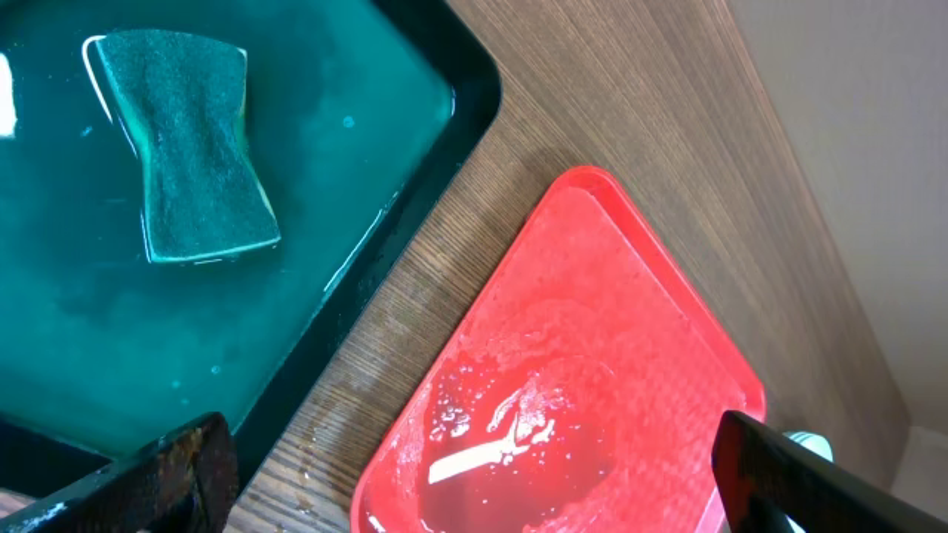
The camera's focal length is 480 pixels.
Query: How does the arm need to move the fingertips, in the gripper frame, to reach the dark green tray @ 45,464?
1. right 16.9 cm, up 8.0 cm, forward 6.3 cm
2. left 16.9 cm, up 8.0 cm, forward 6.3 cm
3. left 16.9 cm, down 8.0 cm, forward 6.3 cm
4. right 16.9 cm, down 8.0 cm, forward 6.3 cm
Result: 3
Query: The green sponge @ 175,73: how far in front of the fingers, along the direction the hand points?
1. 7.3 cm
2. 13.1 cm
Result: 2
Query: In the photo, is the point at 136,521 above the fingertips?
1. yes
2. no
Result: 2
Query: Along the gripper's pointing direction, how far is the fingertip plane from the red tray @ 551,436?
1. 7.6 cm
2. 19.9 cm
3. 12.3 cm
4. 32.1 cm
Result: 2
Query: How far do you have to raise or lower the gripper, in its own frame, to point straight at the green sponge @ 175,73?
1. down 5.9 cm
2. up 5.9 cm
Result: 2
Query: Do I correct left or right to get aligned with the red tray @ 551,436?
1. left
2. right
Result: 2
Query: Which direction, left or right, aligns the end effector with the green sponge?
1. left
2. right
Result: 1
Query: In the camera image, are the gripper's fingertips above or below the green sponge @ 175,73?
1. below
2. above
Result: 1
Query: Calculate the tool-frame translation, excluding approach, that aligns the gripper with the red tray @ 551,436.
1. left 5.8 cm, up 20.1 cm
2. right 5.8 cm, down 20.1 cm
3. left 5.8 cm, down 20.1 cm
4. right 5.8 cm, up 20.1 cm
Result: 2
